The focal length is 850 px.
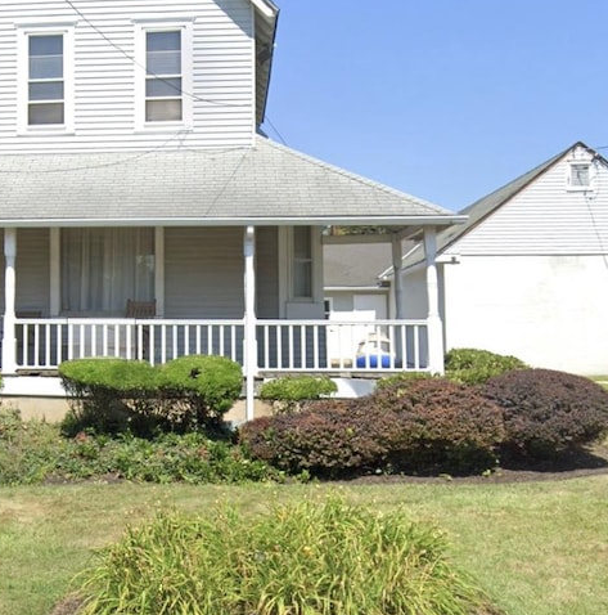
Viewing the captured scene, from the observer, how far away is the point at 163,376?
11083 mm

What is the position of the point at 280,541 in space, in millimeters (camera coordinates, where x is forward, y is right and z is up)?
(5775, -173, -1564)

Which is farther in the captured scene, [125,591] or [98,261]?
[98,261]

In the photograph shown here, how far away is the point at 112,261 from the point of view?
14680 millimetres

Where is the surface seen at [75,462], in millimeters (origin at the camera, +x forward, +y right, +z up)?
(10639, -2944, -1991)

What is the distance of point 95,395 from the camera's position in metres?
11.4

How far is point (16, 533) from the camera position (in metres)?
7.85

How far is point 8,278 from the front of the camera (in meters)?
12.6

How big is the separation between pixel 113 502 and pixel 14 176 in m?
7.18

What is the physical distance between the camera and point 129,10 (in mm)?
14702

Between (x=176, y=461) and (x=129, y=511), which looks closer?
(x=129, y=511)

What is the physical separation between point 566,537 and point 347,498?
192cm

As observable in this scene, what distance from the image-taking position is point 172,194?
13345mm

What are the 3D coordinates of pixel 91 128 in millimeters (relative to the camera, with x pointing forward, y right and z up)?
(14634, -3749, 3175)

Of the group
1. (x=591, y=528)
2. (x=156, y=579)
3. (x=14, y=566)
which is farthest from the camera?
(x=591, y=528)

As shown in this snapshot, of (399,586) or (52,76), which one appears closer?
(399,586)

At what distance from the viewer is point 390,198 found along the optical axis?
1351 centimetres

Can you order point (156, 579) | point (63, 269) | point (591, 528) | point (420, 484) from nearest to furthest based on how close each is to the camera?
point (156, 579) → point (591, 528) → point (420, 484) → point (63, 269)

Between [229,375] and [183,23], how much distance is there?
699cm

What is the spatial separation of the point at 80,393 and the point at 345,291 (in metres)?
22.4

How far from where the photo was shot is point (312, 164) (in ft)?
48.1

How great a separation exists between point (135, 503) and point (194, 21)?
9.22 metres

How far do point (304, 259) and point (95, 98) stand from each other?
464 cm
